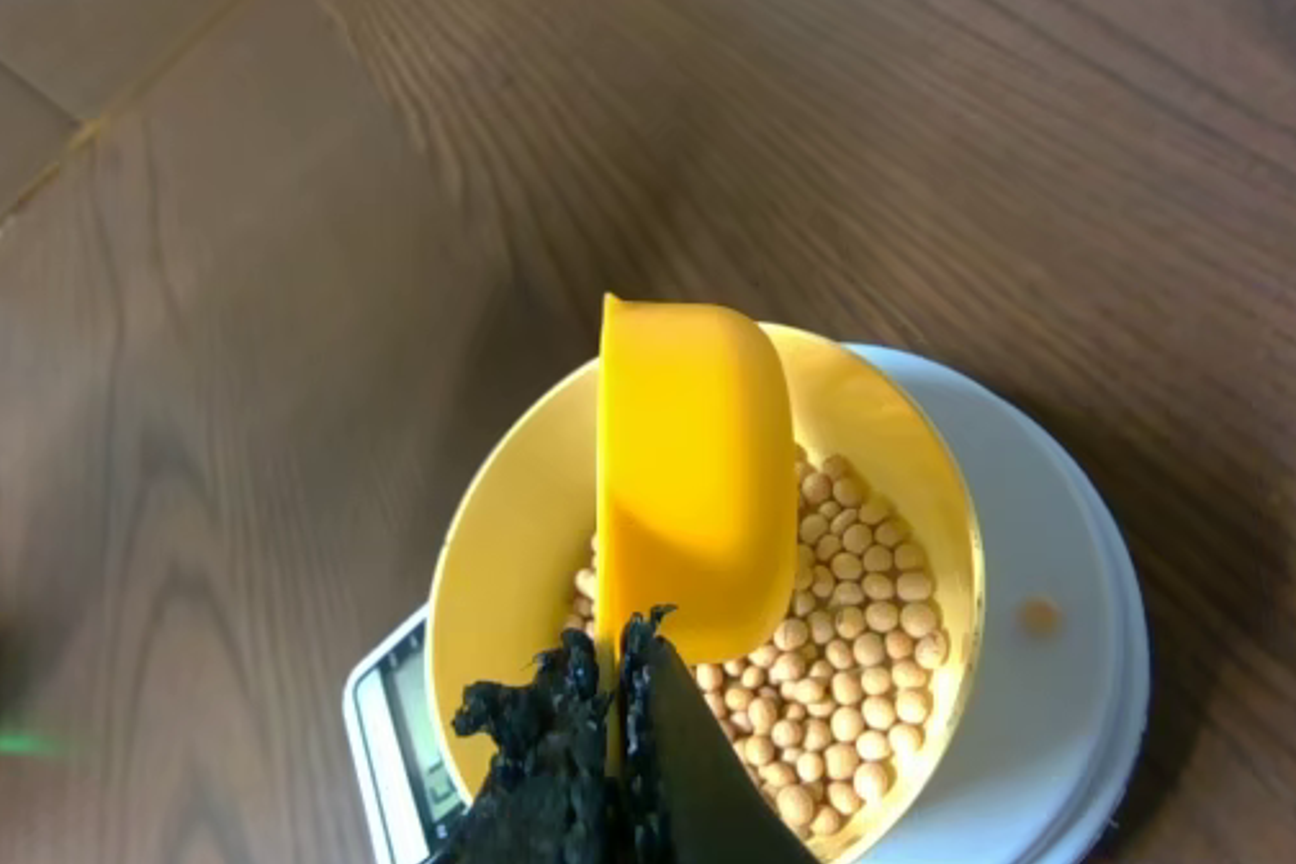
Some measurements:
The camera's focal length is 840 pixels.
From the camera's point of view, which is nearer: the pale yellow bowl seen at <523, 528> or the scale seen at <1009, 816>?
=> the scale
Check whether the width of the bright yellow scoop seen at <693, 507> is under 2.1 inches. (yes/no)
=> yes
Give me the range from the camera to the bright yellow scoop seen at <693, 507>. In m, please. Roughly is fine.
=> about 0.13 meters
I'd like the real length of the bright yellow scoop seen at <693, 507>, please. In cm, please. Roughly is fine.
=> about 6 centimeters
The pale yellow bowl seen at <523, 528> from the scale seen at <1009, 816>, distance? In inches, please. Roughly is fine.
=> about 5 inches
